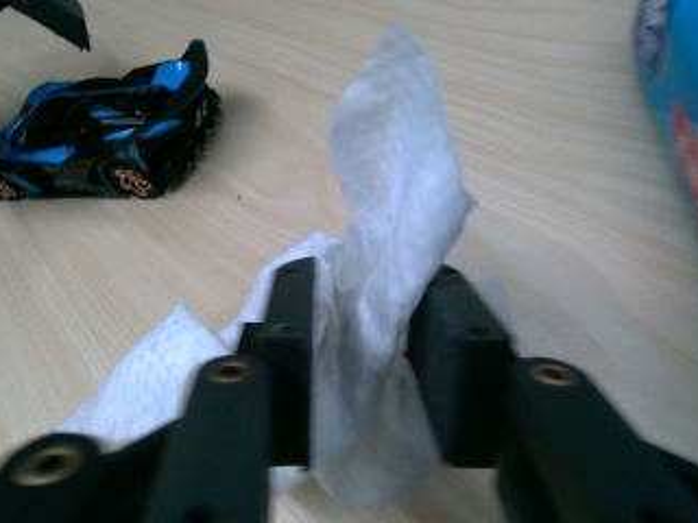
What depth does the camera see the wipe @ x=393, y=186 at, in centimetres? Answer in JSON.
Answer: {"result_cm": 9.6}
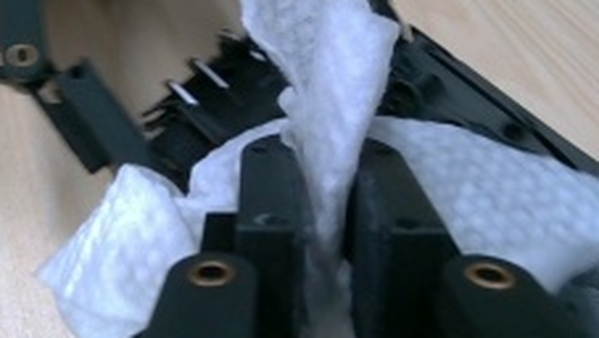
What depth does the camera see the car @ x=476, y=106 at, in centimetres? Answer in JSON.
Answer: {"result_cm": 11.0}
